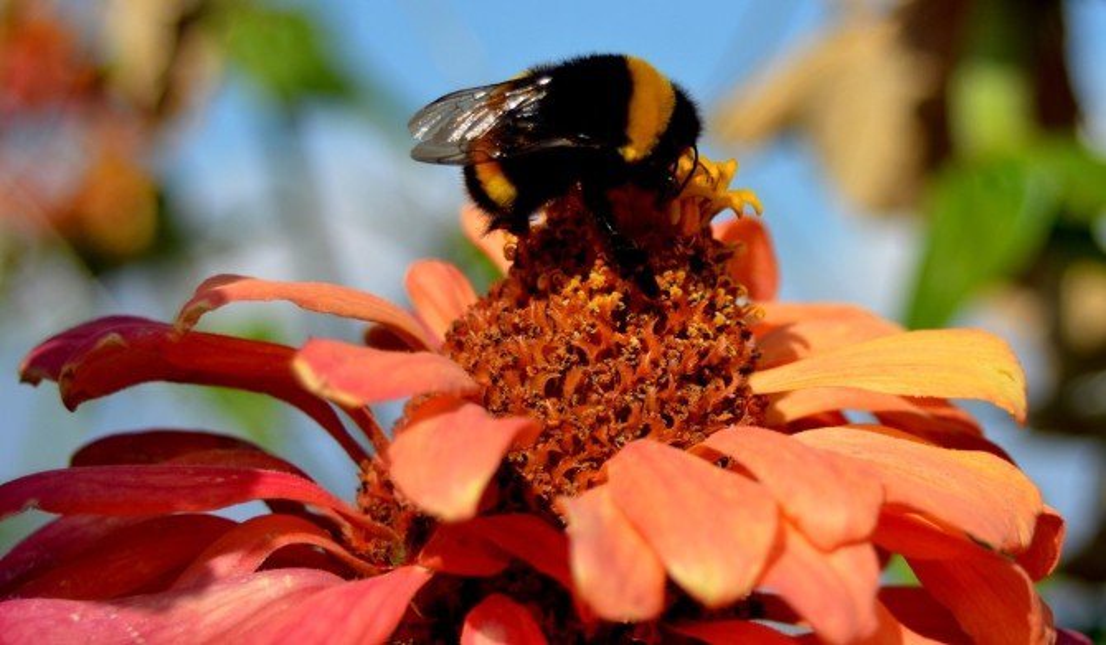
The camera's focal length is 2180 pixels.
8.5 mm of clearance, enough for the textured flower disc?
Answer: nope
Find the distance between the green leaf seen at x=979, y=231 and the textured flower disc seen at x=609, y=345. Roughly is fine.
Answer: 112 mm
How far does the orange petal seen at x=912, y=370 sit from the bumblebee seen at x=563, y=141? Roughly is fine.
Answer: 28 mm
